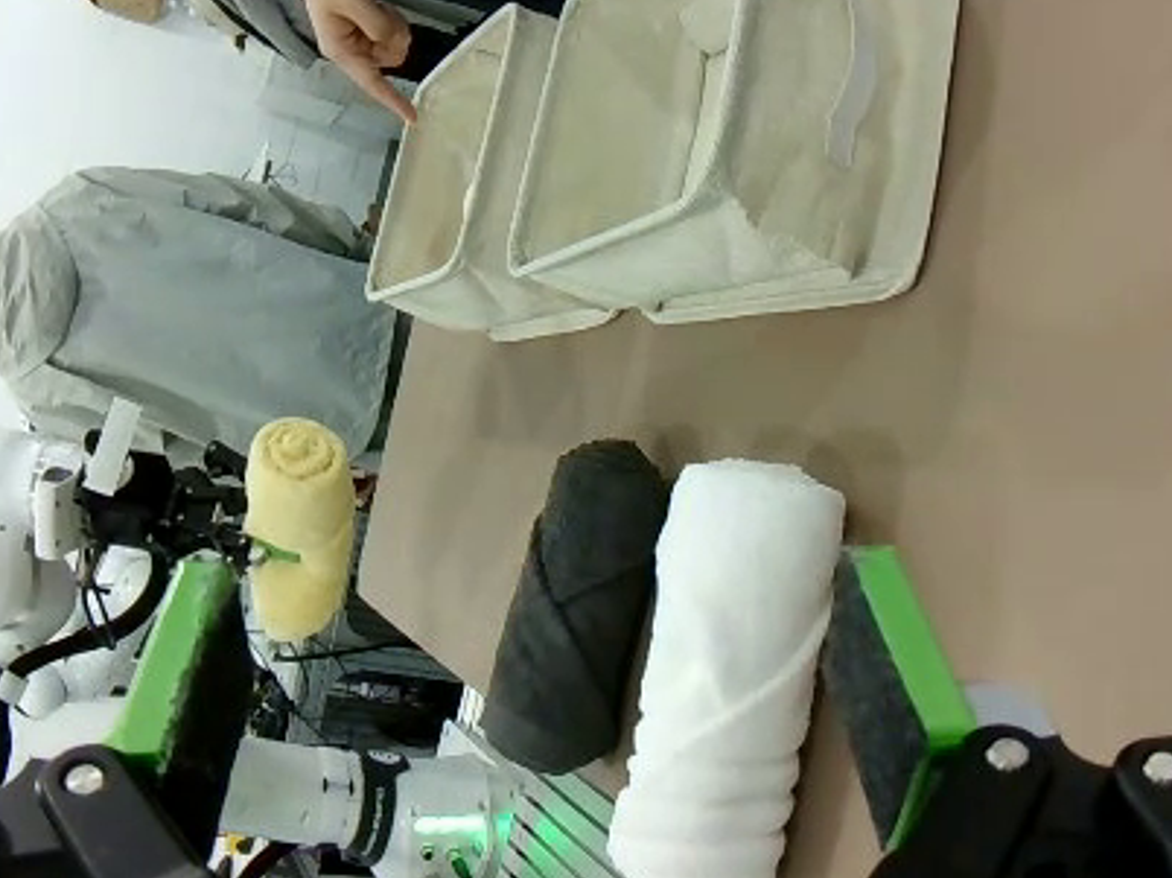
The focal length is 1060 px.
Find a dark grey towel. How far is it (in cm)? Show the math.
Position in the image: (558, 602)
Edges: (538, 770), (625, 440)
Apparent size = √((625 − 538)² + (770 − 440)²) = 341 px
Physical size ≈ 21.4 cm
Depth = focal length × physical size ÷ apparent size = 1060 × 21.4 ÷ 341 = 66.5 cm
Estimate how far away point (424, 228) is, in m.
1.011
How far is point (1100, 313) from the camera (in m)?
0.395
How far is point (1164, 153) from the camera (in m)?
0.379
